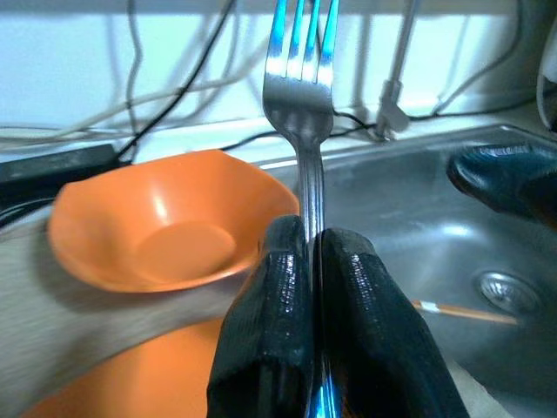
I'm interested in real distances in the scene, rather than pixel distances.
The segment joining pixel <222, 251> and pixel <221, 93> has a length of 24.5 cm.
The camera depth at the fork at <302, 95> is 12.4 cm.
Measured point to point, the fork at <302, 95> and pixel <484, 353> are 48.0 cm apart.
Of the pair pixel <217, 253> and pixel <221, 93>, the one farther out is pixel <221, 93>.
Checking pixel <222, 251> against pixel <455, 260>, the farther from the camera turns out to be pixel <455, 260>.
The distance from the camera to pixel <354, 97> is 56.8 cm.
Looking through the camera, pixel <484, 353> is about 45.9 cm away.
